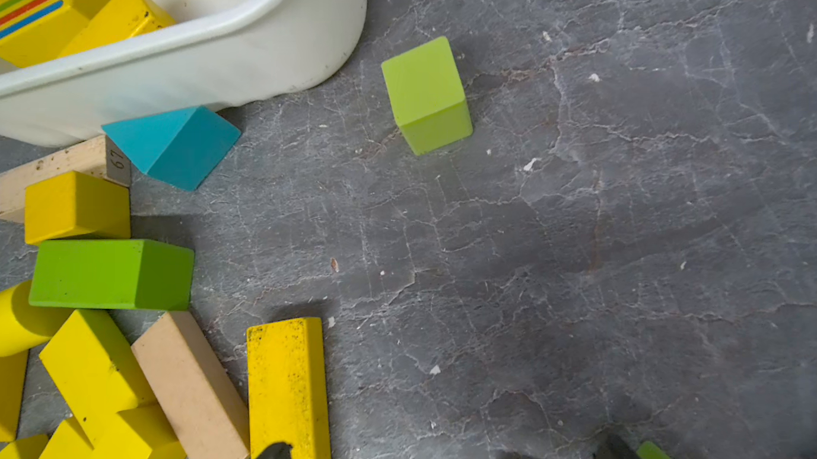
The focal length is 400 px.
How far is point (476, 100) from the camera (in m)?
0.19
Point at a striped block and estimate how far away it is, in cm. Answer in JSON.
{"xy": [38, 19], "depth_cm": 21.5}
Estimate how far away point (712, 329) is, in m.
0.16
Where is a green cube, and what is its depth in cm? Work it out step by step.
Pixel: (422, 76)
Edge pixels: (392, 108), (462, 85)
Size in pixels = sqrt((462 - 392)**2 + (108 - 85)**2) = 74 px
True size ~ 3.0 cm
Distance from the camera = focal length * true size / size in pixels = 400 * 3.0 / 74 = 16.2 cm
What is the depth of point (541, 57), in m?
0.19
